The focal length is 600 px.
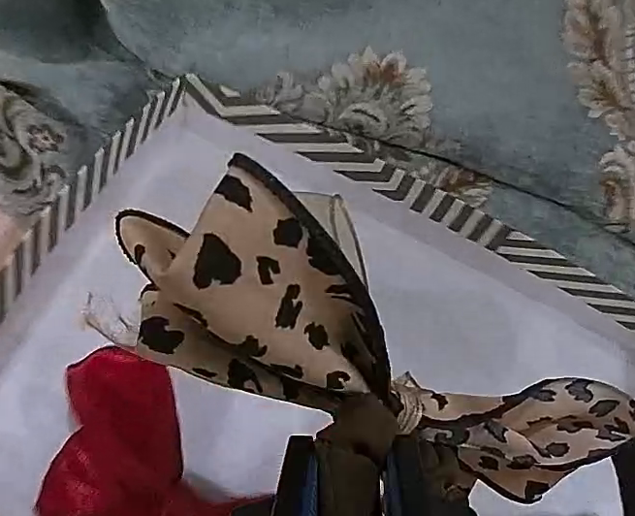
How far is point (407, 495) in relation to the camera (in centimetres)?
9.6

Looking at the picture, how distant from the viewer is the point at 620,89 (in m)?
0.287

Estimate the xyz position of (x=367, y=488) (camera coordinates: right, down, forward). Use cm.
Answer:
(1.0, 4.6, 11.2)

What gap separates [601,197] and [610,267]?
4.4 centimetres

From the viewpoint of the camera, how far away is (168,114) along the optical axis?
278 mm

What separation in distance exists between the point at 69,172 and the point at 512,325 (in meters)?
0.228

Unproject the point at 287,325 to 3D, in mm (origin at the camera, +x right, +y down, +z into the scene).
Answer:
(-6, 13, 113)

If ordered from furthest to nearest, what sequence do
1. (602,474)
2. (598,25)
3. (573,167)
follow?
(573,167) → (598,25) → (602,474)

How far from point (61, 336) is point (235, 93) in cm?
14.0

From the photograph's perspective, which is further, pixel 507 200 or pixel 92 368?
pixel 507 200

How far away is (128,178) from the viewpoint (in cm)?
26.1

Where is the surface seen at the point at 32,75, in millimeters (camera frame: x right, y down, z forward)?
(-145, -94, 269)

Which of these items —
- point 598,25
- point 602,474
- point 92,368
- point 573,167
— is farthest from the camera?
point 573,167

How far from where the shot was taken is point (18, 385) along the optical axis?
7.98 inches

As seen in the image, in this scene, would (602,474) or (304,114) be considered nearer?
(602,474)

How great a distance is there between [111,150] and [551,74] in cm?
21.9

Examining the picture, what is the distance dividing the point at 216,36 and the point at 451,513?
0.258 m

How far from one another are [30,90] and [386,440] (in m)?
0.253

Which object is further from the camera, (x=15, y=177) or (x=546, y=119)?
(x=546, y=119)

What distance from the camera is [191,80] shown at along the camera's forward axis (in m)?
0.280

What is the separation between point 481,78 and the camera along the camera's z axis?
0.290 meters

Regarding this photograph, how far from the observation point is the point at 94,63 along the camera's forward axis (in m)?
0.282

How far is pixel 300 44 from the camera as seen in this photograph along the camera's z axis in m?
0.290
